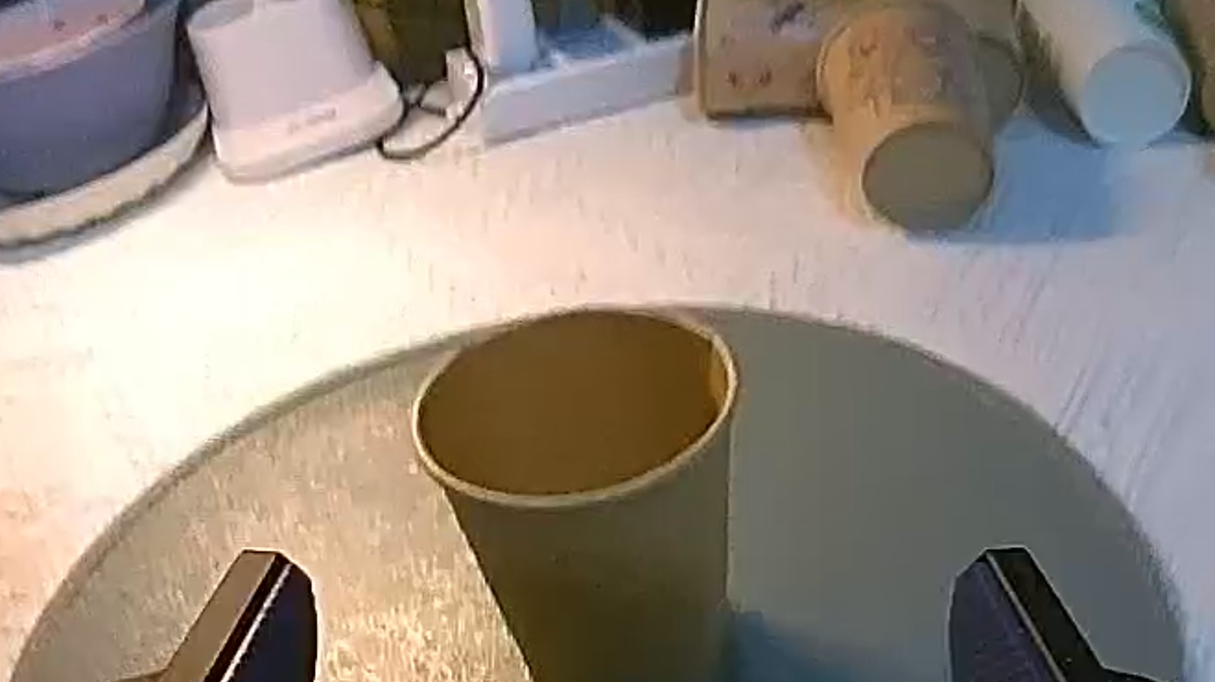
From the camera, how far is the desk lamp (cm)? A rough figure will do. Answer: 59 cm
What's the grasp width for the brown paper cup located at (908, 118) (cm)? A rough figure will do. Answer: 6 cm
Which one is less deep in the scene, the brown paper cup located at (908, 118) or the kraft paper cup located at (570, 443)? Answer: The kraft paper cup
